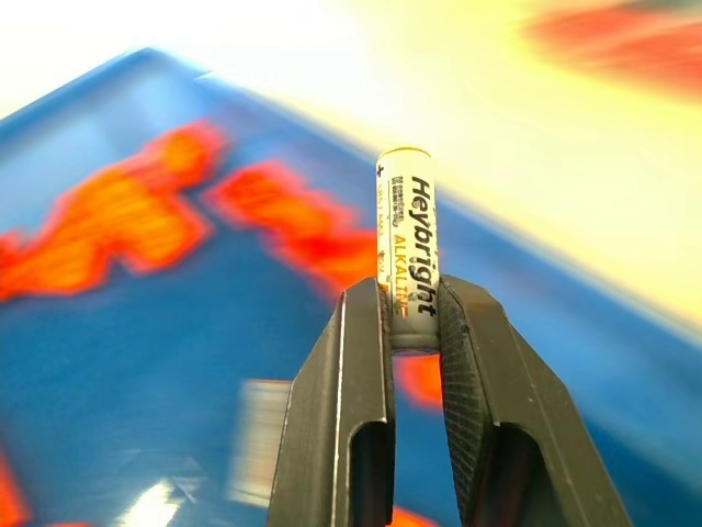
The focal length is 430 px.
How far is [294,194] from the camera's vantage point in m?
0.22

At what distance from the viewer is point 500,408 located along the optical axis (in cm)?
6.0

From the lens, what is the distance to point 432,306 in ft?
0.31

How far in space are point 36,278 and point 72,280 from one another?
0.02 meters

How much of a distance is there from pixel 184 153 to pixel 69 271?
9.1 cm

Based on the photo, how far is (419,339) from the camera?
0.09 meters

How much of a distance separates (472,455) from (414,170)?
7.0 cm

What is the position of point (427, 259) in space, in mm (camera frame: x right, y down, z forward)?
(19, -1, 100)

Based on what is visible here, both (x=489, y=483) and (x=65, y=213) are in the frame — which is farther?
(x=65, y=213)

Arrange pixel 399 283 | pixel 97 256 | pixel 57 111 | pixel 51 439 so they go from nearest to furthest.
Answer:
1. pixel 399 283
2. pixel 51 439
3. pixel 97 256
4. pixel 57 111

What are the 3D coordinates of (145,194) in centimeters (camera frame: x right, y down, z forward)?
(-11.0, -3.7, 23.7)

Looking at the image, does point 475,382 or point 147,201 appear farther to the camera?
point 147,201

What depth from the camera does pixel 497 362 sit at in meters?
0.07

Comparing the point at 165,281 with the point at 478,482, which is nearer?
the point at 478,482

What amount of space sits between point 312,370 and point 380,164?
0.07 meters

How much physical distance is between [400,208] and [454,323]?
0.120 ft

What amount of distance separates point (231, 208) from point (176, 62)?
0.558ft

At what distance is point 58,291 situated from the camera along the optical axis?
0.21 meters

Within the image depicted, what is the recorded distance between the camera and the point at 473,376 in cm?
6.5

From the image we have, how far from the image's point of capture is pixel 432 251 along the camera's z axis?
10.1cm

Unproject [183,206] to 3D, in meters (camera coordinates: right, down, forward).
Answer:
(-0.085, -0.030, 0.228)

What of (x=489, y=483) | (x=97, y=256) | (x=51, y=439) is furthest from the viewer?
(x=97, y=256)

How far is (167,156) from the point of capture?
0.26 m
